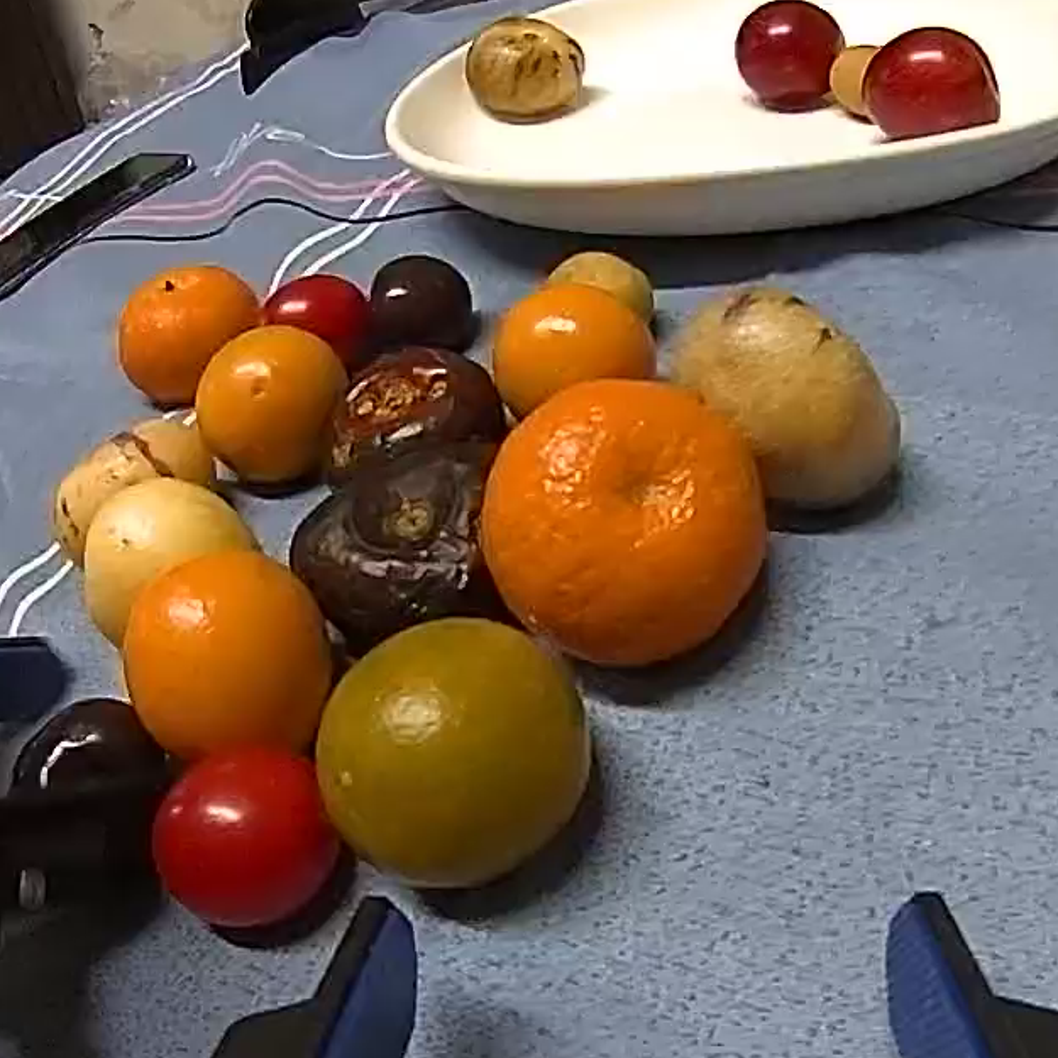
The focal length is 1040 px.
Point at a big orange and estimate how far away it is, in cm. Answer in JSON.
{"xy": [618, 500], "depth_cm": 15.3}
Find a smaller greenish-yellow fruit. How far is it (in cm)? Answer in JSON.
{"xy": [158, 523], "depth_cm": 18.3}
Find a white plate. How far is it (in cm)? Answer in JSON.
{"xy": [666, 141], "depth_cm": 32.6}
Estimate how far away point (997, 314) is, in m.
0.224
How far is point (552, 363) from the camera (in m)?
0.205
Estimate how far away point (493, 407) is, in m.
0.217
